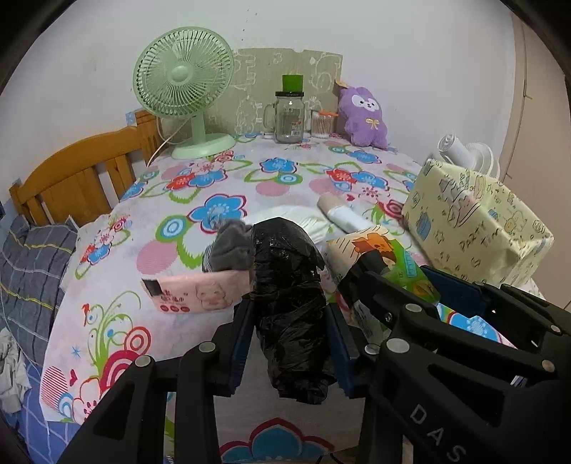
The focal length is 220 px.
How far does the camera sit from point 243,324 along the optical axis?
9.5cm

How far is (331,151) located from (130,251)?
0.467 meters

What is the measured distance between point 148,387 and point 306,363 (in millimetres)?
69

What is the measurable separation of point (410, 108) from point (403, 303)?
33.74 inches

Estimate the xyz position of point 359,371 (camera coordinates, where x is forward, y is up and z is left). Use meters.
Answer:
(0.064, -0.042, -0.024)

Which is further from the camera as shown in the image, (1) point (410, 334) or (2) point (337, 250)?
(2) point (337, 250)

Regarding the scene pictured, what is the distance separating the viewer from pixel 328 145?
52.5 centimetres

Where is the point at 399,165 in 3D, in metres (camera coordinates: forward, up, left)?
(0.459, 0.205, -0.271)

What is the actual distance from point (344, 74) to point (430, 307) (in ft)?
2.397

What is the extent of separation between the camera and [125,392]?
0.152 ft

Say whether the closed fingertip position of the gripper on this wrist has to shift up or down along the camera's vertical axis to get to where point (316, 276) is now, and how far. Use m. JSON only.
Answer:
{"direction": "up", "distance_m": 0.019}

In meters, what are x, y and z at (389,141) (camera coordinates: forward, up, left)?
(0.693, 0.406, -0.385)

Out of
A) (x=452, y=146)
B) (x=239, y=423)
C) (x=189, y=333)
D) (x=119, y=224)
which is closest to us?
(x=239, y=423)

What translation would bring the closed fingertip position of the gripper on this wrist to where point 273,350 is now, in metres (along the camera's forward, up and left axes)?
(-0.030, -0.015, 0.007)

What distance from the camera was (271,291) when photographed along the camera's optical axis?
117 mm

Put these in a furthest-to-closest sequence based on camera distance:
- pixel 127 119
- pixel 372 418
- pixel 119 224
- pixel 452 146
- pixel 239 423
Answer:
pixel 452 146
pixel 127 119
pixel 119 224
pixel 239 423
pixel 372 418

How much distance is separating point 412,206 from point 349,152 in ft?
1.015

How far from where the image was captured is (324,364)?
0.094 m

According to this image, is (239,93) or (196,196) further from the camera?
(239,93)

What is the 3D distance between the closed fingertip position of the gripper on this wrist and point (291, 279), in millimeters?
23

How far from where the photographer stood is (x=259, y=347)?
15.7 cm

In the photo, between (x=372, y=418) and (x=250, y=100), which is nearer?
(x=372, y=418)

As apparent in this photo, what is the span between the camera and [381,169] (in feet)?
1.387

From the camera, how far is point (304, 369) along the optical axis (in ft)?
0.294

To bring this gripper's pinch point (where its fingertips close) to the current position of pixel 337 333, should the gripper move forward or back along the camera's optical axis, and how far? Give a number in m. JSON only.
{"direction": "back", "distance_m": 0.044}

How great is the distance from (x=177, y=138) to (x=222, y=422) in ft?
2.328

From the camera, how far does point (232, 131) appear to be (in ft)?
1.951
